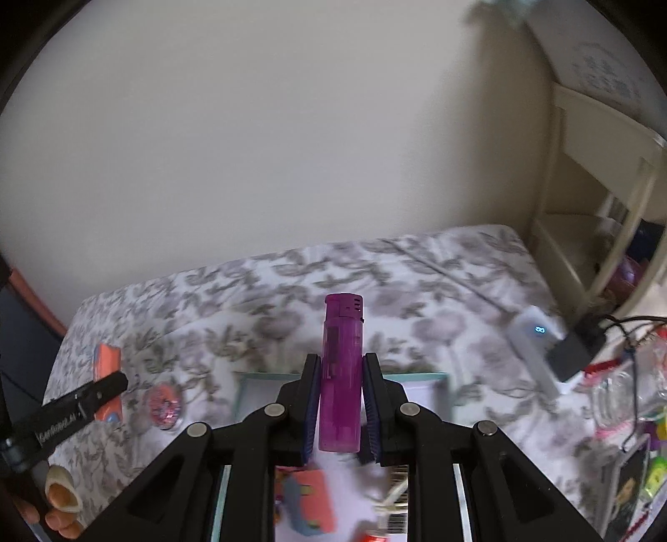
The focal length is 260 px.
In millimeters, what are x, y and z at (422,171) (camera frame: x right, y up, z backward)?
(133, 192, -354)

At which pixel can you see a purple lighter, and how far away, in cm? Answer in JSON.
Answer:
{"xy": [340, 375], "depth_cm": 11.3}

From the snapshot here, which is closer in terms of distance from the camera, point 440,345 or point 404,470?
point 404,470

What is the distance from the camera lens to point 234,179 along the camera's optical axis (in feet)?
1.198

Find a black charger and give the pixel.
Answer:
(572, 352)

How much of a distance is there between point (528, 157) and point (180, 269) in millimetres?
740

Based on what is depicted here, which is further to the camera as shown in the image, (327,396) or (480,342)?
(480,342)

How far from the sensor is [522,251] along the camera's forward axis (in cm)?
34.1

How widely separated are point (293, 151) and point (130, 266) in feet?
1.688

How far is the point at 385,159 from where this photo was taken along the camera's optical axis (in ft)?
1.131

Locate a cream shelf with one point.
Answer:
(603, 148)

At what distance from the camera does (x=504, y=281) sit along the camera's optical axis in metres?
0.315

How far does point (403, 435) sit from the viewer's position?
7.0cm

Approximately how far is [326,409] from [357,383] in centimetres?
1.9

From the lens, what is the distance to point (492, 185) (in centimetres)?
35.7

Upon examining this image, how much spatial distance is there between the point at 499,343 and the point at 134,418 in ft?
1.790

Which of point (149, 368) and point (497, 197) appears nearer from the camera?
point (149, 368)

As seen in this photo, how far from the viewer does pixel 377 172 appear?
0.360m

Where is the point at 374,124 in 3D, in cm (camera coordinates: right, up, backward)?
(5.2, 24.1, -30.6)

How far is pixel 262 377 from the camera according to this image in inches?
10.89
